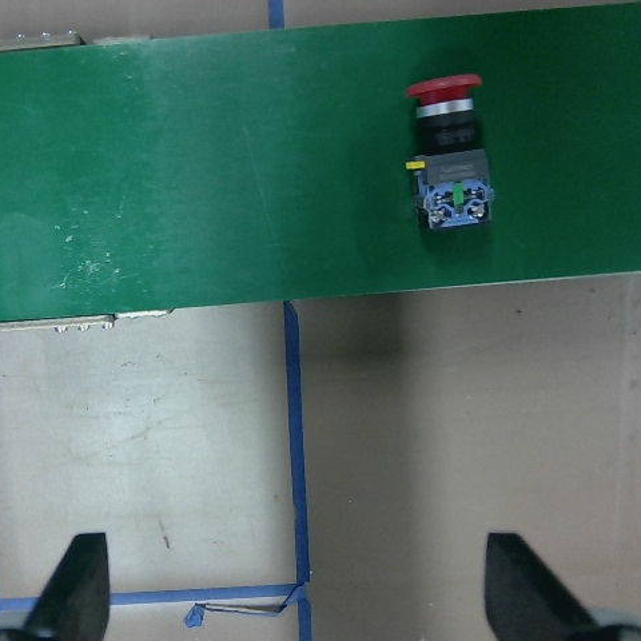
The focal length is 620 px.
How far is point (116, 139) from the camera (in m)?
0.35
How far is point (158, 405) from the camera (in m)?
0.45
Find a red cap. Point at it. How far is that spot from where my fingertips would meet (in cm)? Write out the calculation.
Where the fingertips would meet: at (302, 545), depth ≈ 16.0 cm
Red cap: at (452, 87), depth ≈ 33.4 cm
Ahead = object depth - fingertip depth = 33.4 - 16.0 = 17.4 cm
Right of the fingertips ≈ 9.4 cm
Down from the fingertips ≈ -18.5 cm
Total distance = √(ahead² + right² + down²) = √(17.4² + 9.4² + (-18.5)²) = 27.1 cm
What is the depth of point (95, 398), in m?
0.45
